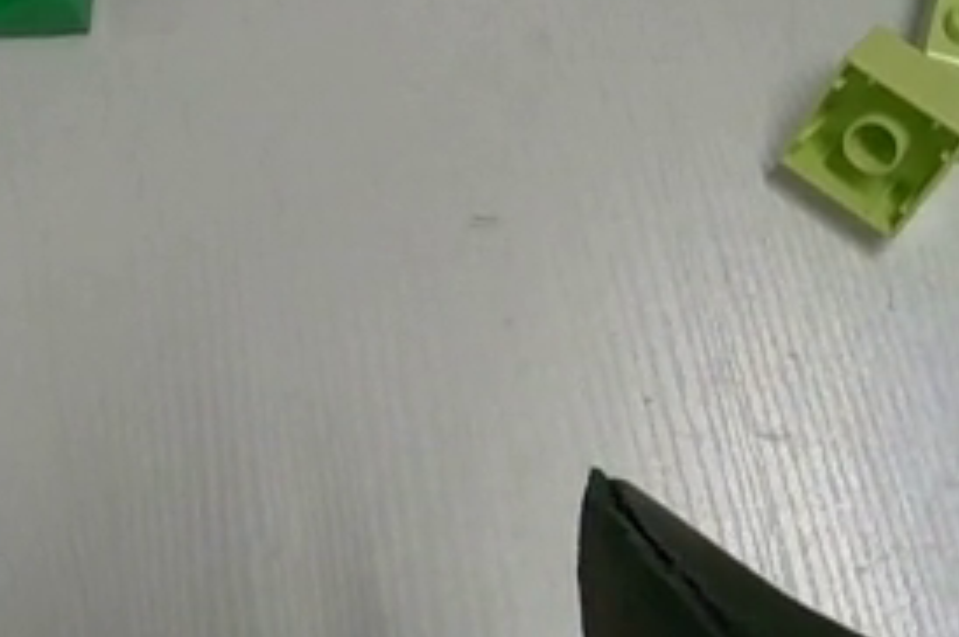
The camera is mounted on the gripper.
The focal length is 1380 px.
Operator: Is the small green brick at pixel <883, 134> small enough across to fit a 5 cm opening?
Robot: Yes.
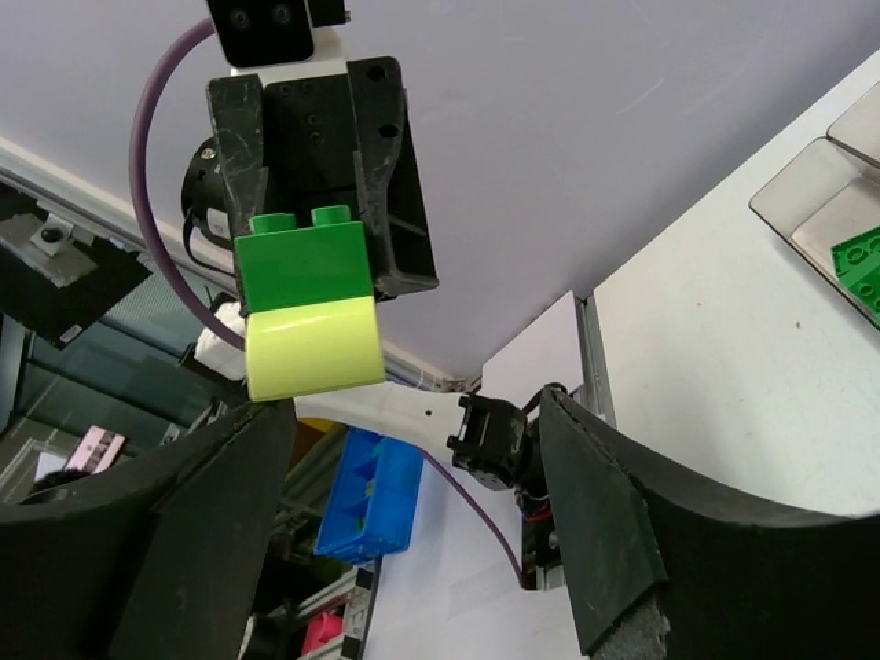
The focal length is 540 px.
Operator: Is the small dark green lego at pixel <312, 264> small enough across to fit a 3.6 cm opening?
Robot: Yes.
